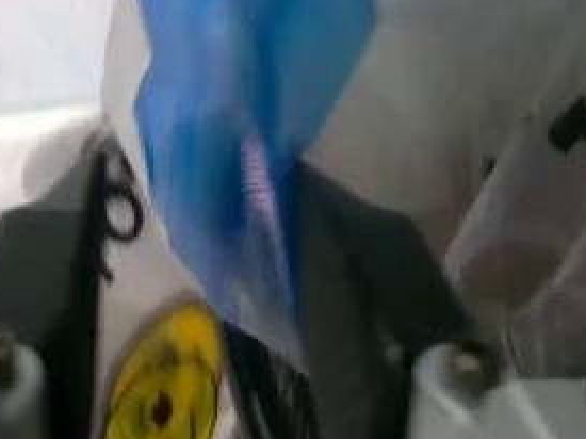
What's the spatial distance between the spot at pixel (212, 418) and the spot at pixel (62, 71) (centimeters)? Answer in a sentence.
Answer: As the crow flies, the spot at pixel (212, 418) to the spot at pixel (62, 71) is 19 centimeters.
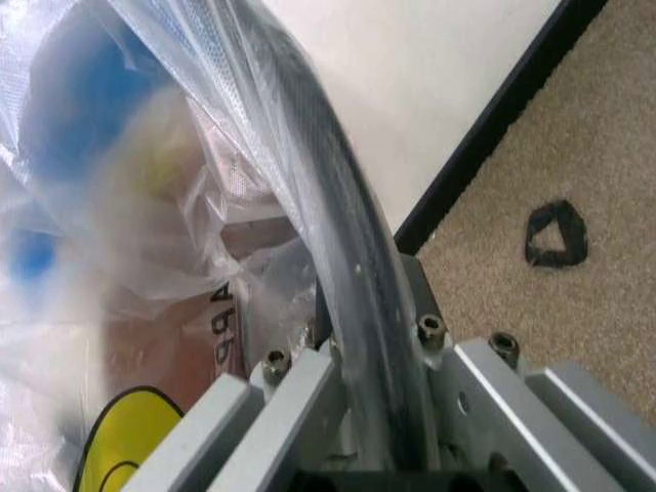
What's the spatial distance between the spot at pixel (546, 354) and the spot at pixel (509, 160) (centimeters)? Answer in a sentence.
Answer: As the crow flies, the spot at pixel (546, 354) to the spot at pixel (509, 160) is 20 centimeters.
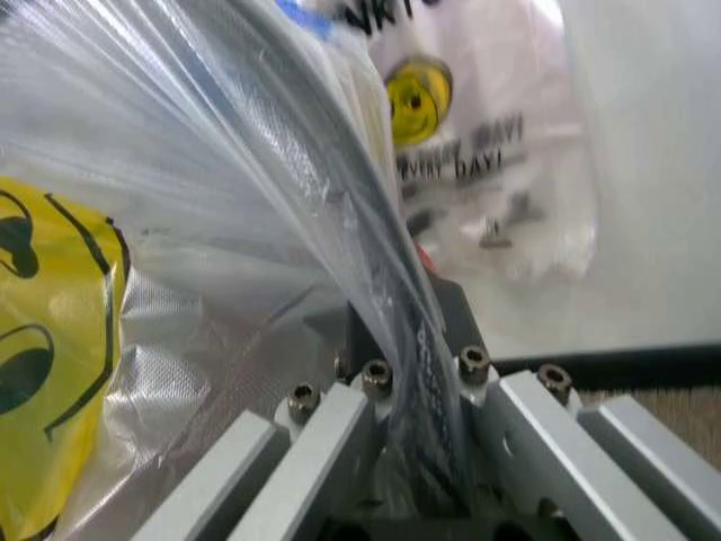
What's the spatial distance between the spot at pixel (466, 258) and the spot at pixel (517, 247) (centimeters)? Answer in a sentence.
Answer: As the crow flies, the spot at pixel (466, 258) to the spot at pixel (517, 247) is 7 centimeters.
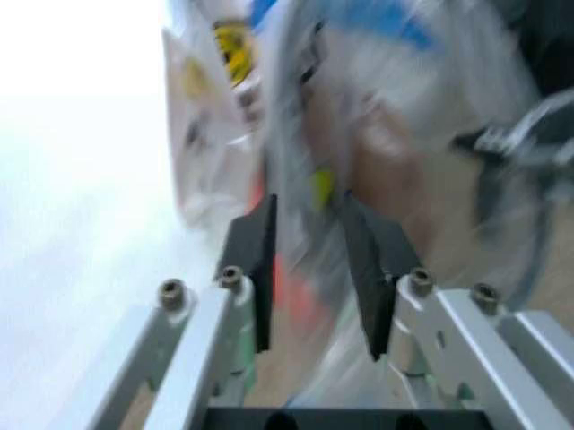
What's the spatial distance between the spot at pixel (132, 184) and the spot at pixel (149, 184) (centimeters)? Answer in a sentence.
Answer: As the crow flies, the spot at pixel (132, 184) to the spot at pixel (149, 184) is 2 centimeters.
